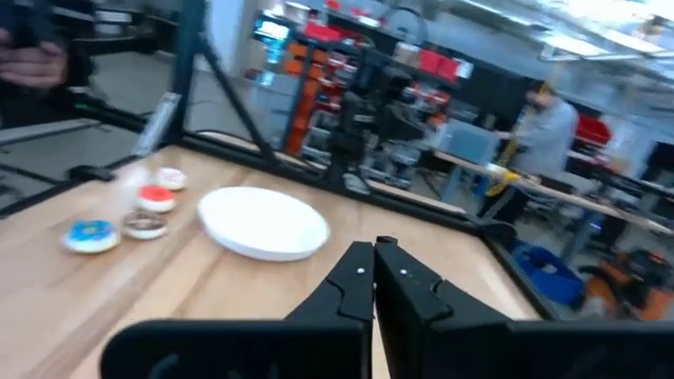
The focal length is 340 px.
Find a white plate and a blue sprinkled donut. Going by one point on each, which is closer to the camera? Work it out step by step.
White plate: pixel (258, 221), depth ≈ 51.6 cm
Blue sprinkled donut: pixel (87, 231), depth ≈ 36.9 cm
Compare the depths: 36.9 < 51.6
Closer: blue sprinkled donut
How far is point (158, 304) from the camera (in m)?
0.327
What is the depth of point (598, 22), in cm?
372.7
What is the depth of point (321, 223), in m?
0.547
